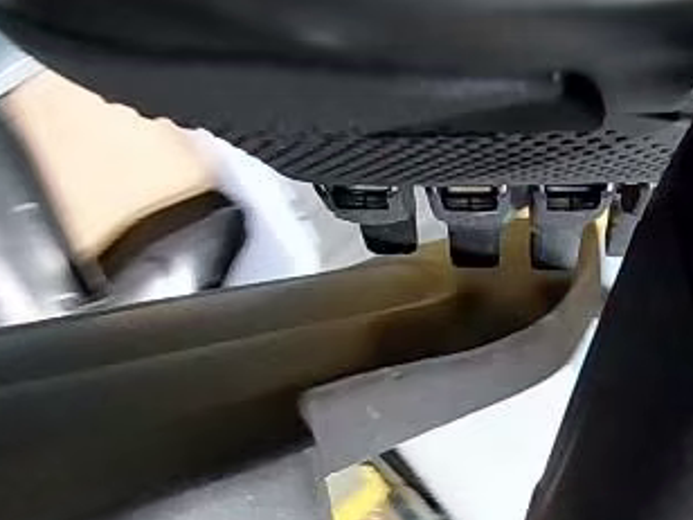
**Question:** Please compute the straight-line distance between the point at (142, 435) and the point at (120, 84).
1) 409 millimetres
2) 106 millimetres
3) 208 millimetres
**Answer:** 2) 106 millimetres

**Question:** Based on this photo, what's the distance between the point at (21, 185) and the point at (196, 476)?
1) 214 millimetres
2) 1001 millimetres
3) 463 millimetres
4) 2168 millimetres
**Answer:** 3) 463 millimetres

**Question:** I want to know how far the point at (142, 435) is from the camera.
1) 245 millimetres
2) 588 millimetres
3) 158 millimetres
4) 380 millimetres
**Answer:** 3) 158 millimetres

